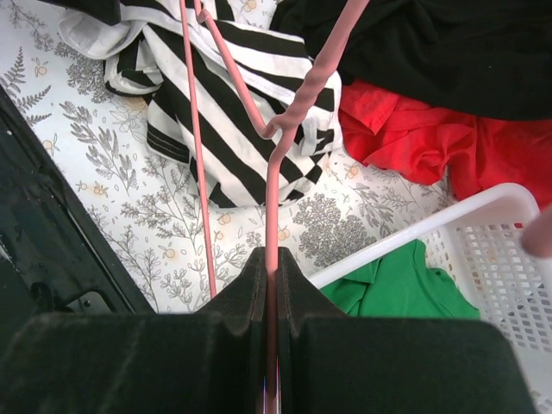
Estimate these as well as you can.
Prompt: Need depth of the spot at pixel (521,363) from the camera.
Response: About 16.2 inches from the camera.

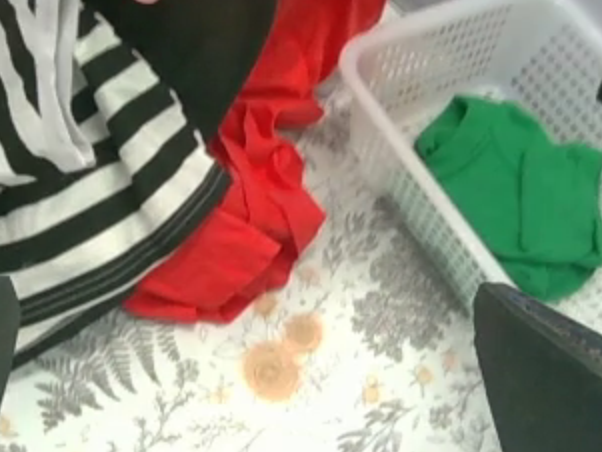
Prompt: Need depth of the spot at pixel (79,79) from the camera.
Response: About 20.6 inches from the camera.

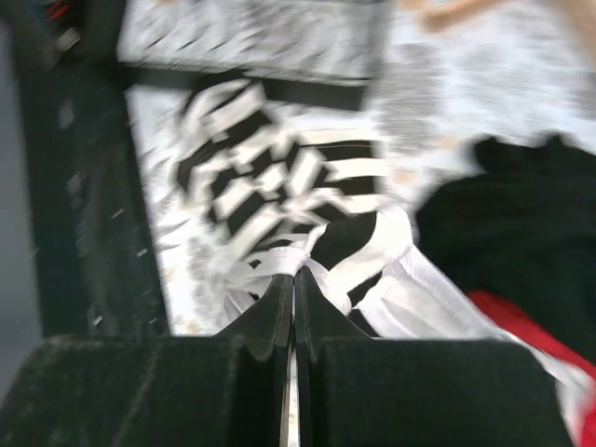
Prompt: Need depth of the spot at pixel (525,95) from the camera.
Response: About 15.1 inches from the camera.

